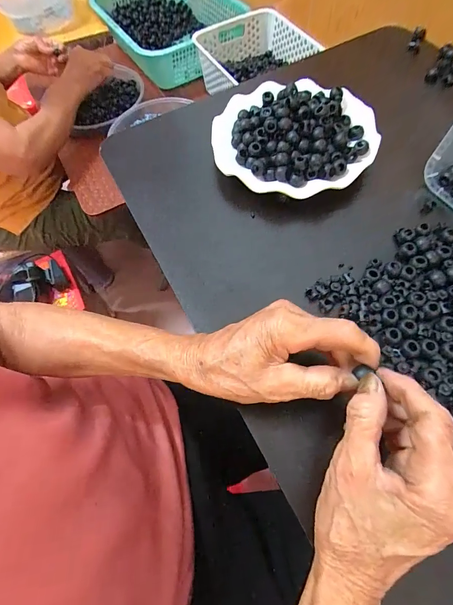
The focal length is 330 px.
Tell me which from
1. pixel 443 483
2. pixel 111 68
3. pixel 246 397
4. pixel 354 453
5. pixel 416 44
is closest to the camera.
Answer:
pixel 443 483

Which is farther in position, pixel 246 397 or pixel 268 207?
pixel 268 207

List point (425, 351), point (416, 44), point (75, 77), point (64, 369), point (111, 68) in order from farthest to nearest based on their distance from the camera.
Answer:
point (111, 68) > point (75, 77) > point (416, 44) > point (64, 369) > point (425, 351)

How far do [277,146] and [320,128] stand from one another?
4.6 cm

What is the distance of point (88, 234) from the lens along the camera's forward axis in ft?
2.88

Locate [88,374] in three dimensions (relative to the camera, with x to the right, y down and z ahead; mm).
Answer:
(-123, 64, 295)

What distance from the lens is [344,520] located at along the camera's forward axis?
179 millimetres

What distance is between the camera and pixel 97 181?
28.81 inches

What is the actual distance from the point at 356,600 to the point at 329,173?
13.15 inches

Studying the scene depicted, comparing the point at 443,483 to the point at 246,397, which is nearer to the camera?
the point at 443,483

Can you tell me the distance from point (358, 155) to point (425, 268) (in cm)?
14.1

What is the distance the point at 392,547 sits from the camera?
16.8 cm

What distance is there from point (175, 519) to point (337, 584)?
7.27 inches

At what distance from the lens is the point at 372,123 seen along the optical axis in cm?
36.4

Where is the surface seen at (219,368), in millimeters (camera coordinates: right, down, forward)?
(-5, 45, 225)

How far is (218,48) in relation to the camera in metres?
0.74

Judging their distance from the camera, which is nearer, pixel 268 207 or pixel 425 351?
pixel 425 351

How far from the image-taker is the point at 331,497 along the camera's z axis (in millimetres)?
188

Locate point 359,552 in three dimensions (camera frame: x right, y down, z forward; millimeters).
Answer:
(70, 131, 173)

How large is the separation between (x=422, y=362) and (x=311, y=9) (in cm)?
84.2

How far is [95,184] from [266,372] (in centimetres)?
67.0

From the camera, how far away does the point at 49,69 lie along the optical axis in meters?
0.81

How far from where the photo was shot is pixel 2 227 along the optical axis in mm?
825
